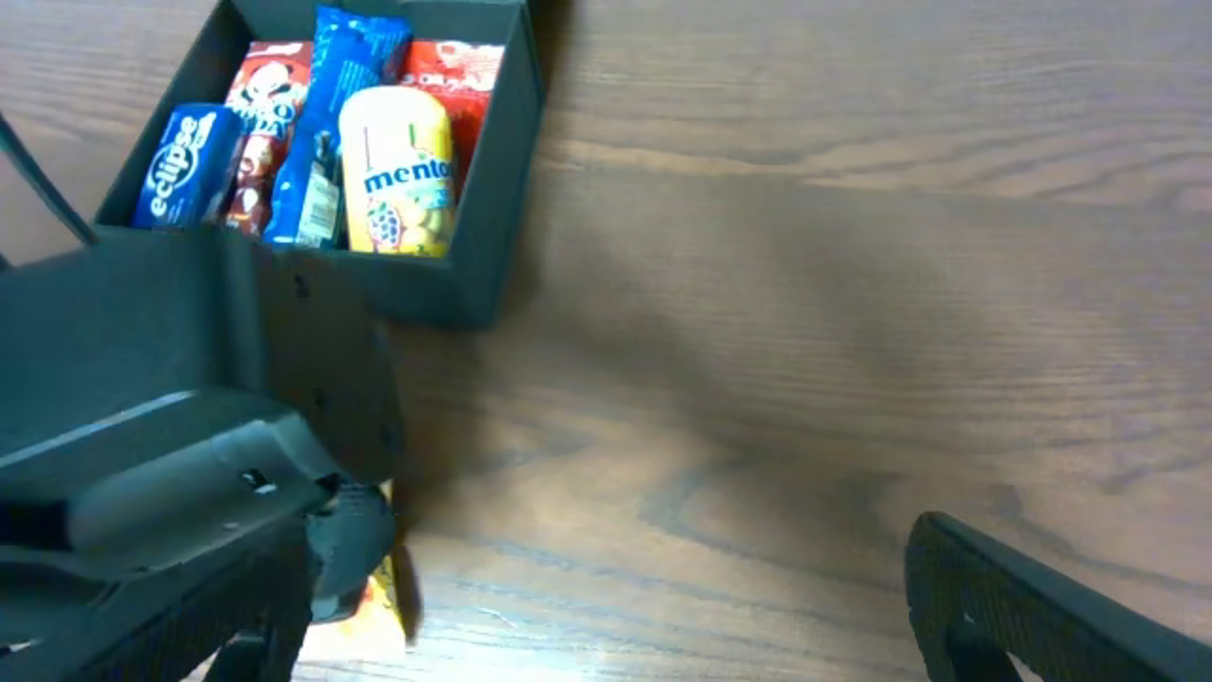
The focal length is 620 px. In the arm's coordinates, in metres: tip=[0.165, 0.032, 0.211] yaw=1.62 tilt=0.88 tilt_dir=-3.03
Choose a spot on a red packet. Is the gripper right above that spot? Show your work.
Red packet: pixel (451, 67)
Going straight down, the gripper lands at: (633, 611)
Error right in the image ≈ -0.108 m
Error up in the image ≈ 0.309 m
Image right, in the arm's axes = (cos(yaw), sin(yaw)) = (cos(1.62), sin(1.62)) = (-0.049, 0.999)
Image up, in the arm's axes = (-sin(yaw), cos(yaw)) = (-0.999, -0.049)
Move = error right * image right + error up * image up = -0.108 * (-0.049, 0.999) + 0.309 * (-0.999, -0.049) = (-0.303, -0.123) m
Target = tip + move = (0.165, 0.032) + (-0.303, -0.123) = (-0.138, -0.091) m
Distance to move = sqrt((-0.303)^2 + (-0.123)^2) = 0.327 m
Lined up (within 0.02 m)? 0.327 >= 0.02, so no
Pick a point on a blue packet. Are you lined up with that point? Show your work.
Blue packet: pixel (192, 171)
Going straight down, the gripper lands at: (633, 611)
Error right in the image ≈ -0.232 m
Error up in the image ≈ 0.211 m
Image right, in the arm's axes = (cos(yaw), sin(yaw)) = (cos(1.62), sin(1.62)) = (-0.049, 0.999)
Image up, in the arm's axes = (-sin(yaw), cos(yaw)) = (-0.999, -0.049)
Move = error right * image right + error up * image up = -0.232 * (-0.049, 0.999) + 0.211 * (-0.999, -0.049) = (-0.199, -0.242) m
Target = tip + move = (0.165, 0.032) + (-0.199, -0.242) = (-0.034, -0.210) m
Distance to move = sqrt((-0.199)^2 + (-0.242)^2) = 0.313 m
Lined up (within 0.02 m)? 0.313 >= 0.02, so no
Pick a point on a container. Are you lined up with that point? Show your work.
Container: pixel (430, 292)
Going straight down, the gripper lands at: (633, 611)
Error right in the image ≈ -0.102 m
Error up in the image ≈ 0.149 m
Image right, in the arm's axes = (cos(yaw), sin(yaw)) = (cos(1.62), sin(1.62)) = (-0.049, 0.999)
Image up, in the arm's axes = (-sin(yaw), cos(yaw)) = (-0.999, -0.049)
Move = error right * image right + error up * image up = -0.102 * (-0.049, 0.999) + 0.149 * (-0.999, -0.049) = (-0.144, -0.109) m
Target = tip + move = (0.165, 0.032) + (-0.144, -0.109) = (0.021, -0.077) m
Distance to move = sqrt((-0.144)^2 + (-0.109)^2) = 0.181 m
Lined up (within 0.02 m)? 0.181 >= 0.02, so no
